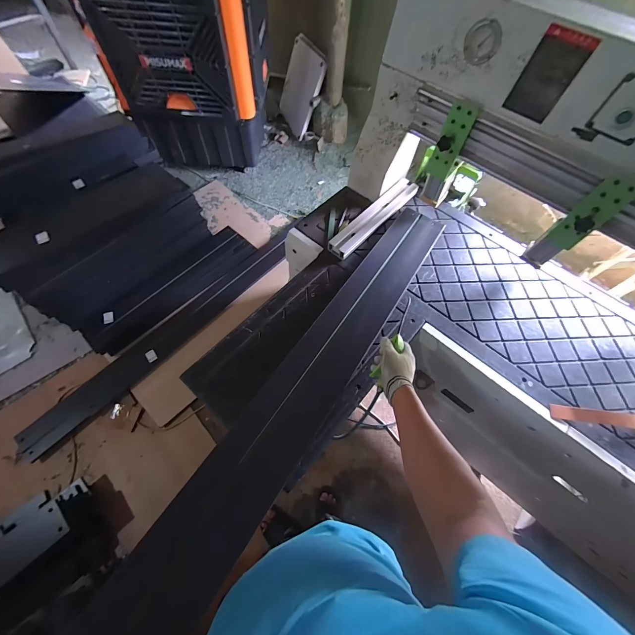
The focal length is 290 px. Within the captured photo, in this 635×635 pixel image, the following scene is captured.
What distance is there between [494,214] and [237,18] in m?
1.873

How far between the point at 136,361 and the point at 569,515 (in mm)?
1906

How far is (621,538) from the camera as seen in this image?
88.2 cm

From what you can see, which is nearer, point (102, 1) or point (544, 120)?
point (544, 120)

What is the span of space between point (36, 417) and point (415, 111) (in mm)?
1986

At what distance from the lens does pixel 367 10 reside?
175.7cm

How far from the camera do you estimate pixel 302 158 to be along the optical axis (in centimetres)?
227.1

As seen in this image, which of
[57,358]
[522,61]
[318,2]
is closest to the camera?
[522,61]

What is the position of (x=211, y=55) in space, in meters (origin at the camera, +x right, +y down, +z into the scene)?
(-0.549, -1.367, 1.498)

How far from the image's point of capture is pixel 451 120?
2.469 ft

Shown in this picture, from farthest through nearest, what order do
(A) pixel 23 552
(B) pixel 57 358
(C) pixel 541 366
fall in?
1. (B) pixel 57 358
2. (A) pixel 23 552
3. (C) pixel 541 366

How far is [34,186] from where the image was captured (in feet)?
4.425

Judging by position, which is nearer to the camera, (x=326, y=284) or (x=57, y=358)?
(x=326, y=284)

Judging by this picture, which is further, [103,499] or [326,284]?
[103,499]

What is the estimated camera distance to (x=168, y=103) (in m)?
1.744

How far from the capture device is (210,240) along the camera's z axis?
1733 millimetres

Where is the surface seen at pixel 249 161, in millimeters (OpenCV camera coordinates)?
(-484, -1112, 2053)

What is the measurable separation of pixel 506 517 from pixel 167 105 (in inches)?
113.81

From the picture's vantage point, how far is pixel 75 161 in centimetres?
145.3

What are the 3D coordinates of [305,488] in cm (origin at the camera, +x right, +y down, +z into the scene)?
(-5.4, 80.1, 134.3)

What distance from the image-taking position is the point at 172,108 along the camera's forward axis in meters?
1.774

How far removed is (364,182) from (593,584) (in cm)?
177.4

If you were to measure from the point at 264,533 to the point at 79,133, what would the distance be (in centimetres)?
209.7
